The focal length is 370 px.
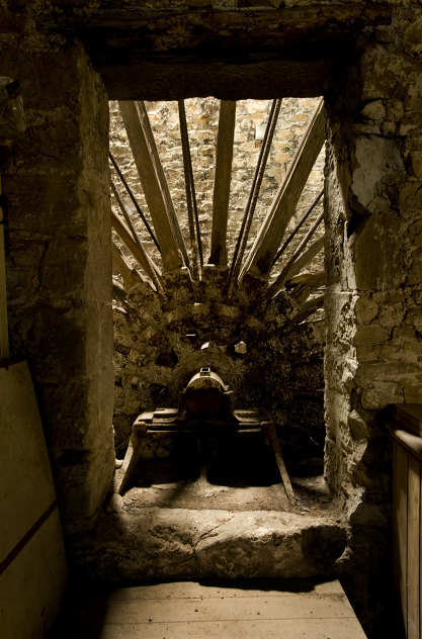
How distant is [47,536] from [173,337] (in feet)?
6.81

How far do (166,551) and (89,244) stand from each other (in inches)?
50.5

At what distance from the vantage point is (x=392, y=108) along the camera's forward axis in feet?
4.74

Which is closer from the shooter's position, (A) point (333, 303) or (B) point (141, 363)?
(A) point (333, 303)

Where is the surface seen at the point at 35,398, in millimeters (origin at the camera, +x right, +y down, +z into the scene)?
(-689, 313, 1463)

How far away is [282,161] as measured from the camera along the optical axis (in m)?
6.35

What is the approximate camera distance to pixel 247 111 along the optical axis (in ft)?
20.5

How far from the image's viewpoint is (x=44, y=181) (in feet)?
4.80

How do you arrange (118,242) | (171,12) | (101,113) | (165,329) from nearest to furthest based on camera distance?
1. (171,12)
2. (101,113)
3. (165,329)
4. (118,242)

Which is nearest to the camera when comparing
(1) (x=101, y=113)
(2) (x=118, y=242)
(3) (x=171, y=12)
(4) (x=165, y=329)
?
(3) (x=171, y=12)

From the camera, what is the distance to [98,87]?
1.66 metres

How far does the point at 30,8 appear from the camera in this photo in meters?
1.41

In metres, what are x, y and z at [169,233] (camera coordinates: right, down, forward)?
(-0.36, -0.75, 3.23)

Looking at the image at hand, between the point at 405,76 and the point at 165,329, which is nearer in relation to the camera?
the point at 405,76

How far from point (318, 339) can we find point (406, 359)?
1.93m

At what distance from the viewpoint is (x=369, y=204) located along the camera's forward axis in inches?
57.0

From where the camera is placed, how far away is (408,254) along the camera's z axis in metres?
1.45

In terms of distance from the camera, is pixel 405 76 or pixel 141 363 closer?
pixel 405 76

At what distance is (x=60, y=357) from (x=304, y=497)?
4.23 feet

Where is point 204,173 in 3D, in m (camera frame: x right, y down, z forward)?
(-0.10, -2.46, 6.25)

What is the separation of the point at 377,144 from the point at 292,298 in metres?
2.05

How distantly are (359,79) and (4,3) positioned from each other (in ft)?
4.55

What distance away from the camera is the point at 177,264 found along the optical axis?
10.8ft
